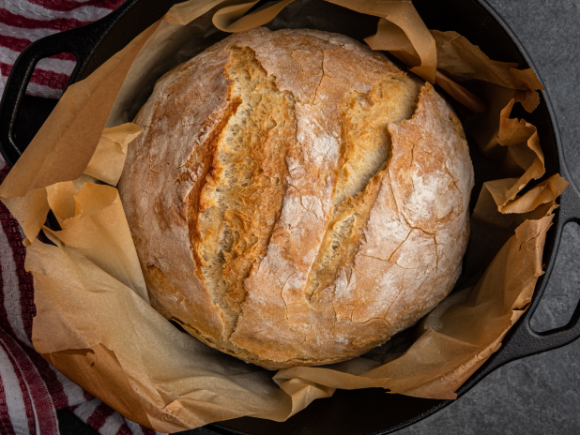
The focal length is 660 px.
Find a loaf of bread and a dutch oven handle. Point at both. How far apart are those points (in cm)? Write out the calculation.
Loaf of bread: pixel (297, 197), depth: about 38.5 cm
Dutch oven handle: pixel (26, 69), depth: about 39.8 cm
Gap in the image plane: about 18.0 cm
Depth gap = 39.8 - 38.5 = 1.3 cm
Straight-line distance = sqrt(gap in the image plane^2 + depth gap^2) = sqrt(18.0^2 + 1.3^2) = 18.0 cm
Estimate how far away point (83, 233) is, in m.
0.402
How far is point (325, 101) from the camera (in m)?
0.396
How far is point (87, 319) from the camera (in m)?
0.396
